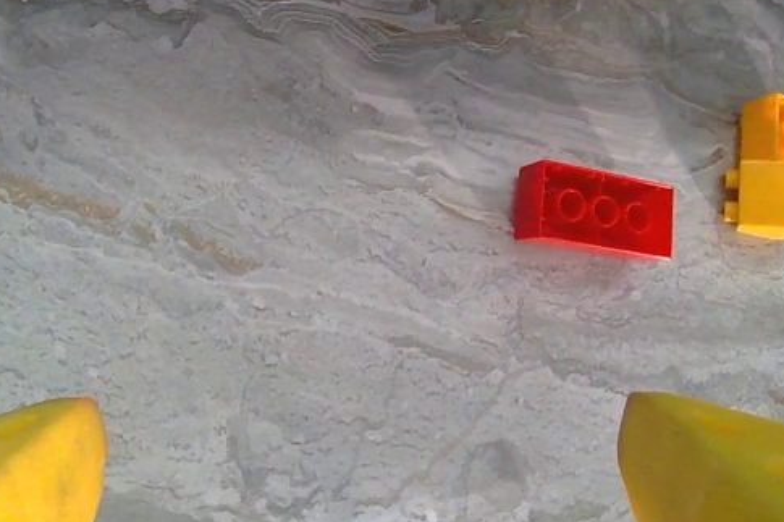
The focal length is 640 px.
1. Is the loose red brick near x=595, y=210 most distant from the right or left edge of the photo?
left
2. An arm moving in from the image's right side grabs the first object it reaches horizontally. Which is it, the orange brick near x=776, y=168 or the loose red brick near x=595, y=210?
the orange brick
